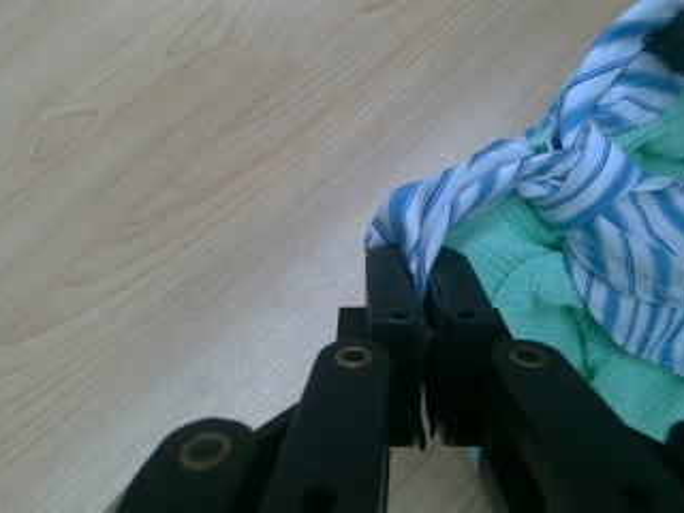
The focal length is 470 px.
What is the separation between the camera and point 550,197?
0.097 metres

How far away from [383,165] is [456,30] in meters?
0.075

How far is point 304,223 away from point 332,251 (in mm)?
16

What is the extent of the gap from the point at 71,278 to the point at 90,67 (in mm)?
94

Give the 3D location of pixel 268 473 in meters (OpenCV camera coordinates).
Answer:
(-0.010, 0.029, 0.062)

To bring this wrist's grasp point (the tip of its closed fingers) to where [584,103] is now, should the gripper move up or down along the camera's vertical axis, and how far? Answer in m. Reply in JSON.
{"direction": "up", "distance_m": 0.040}

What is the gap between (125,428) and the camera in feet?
0.546

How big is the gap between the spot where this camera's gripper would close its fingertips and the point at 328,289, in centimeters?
6.7

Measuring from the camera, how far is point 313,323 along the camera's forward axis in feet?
0.570

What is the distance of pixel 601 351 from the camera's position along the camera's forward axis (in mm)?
133

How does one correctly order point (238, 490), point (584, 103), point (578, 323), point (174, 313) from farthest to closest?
1. point (174, 313)
2. point (578, 323)
3. point (584, 103)
4. point (238, 490)

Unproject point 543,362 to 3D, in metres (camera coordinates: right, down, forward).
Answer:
(0.030, 0.016, 0.067)

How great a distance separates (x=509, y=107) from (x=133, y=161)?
159 millimetres

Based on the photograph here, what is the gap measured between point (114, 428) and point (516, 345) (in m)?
0.151

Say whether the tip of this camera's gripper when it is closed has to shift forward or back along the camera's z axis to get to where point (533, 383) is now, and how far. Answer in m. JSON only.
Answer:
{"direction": "back", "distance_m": 0.050}

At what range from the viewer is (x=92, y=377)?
17.1 cm

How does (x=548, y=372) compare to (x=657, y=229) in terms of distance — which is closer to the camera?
(x=548, y=372)

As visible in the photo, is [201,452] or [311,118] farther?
[311,118]

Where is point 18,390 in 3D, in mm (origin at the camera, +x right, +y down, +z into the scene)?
(-116, 48, 171)

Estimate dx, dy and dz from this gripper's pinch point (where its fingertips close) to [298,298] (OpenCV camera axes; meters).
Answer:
(-0.031, 0.008, 0.064)

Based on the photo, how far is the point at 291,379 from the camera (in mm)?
169

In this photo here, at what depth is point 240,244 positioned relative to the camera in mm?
183

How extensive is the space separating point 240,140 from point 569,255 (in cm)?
13.7

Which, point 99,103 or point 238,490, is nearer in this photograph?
point 238,490

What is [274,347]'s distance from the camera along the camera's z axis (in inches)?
6.78

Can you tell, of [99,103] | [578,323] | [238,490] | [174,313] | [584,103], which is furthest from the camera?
[99,103]

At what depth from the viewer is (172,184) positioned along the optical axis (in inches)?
7.49
